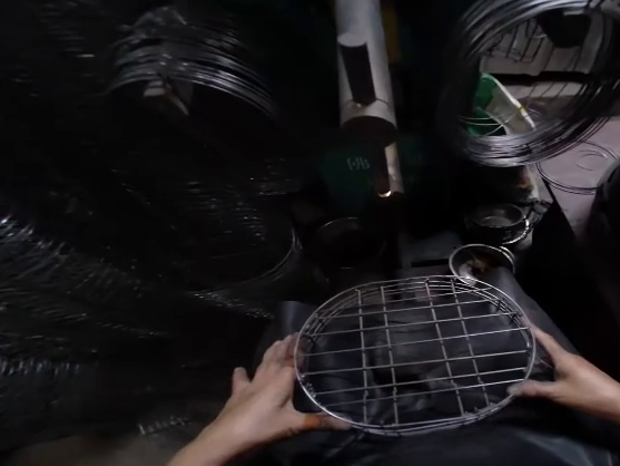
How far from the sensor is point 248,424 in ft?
1.07

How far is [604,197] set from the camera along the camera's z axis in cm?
40.4

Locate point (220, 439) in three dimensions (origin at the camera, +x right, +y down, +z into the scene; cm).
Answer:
(-7.2, 23.2, 32.0)

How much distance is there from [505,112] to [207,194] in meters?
0.69

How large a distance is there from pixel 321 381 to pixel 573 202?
0.56 meters

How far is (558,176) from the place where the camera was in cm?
56.8

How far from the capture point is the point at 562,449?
256 mm

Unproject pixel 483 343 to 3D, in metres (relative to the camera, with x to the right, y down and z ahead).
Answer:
(0.212, 0.187, 0.391)

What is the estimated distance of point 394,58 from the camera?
549 millimetres

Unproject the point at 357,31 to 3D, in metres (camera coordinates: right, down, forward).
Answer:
(0.042, -0.210, 0.309)

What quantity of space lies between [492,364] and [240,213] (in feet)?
2.13

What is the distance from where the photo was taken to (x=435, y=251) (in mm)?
976

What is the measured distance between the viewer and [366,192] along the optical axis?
3.047 feet

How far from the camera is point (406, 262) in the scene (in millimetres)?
923

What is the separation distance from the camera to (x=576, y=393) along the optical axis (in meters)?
0.25

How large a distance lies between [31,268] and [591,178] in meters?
0.92
